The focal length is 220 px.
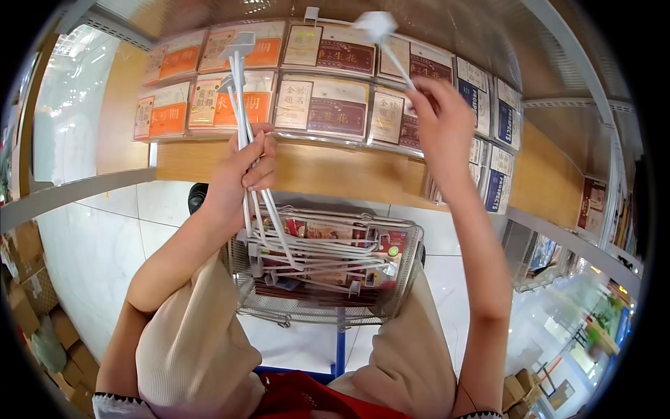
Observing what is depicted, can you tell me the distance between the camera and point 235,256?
398 millimetres

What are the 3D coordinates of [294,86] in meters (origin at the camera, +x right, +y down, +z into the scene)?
(-0.043, -0.191, 0.296)

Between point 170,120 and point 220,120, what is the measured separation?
0.103 metres

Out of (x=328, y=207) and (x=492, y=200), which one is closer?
(x=492, y=200)

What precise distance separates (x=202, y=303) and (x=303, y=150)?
32.2 cm

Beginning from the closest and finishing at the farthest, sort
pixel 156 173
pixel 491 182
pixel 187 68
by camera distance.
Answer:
1. pixel 187 68
2. pixel 491 182
3. pixel 156 173

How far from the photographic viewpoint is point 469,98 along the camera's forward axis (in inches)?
11.15

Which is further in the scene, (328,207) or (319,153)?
(328,207)

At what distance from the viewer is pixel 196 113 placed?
11.19 inches

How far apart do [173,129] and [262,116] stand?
0.553ft

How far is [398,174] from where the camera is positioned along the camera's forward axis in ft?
1.308

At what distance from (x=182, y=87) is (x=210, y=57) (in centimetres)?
6.9

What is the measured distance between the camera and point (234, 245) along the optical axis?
1.283 feet

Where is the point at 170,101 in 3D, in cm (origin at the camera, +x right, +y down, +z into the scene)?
(-26.8, -19.0, 27.1)

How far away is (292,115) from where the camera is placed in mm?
305

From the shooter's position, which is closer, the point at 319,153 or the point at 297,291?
the point at 319,153

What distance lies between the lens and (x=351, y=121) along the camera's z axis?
309mm

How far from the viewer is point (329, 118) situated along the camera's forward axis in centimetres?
30.8

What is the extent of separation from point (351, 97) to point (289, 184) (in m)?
0.207

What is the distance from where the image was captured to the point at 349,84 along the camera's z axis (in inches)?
11.60

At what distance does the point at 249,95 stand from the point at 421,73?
280 millimetres

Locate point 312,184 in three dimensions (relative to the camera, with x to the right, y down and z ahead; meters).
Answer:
(-0.021, -0.049, 0.421)

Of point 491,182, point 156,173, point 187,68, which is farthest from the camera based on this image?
point 156,173
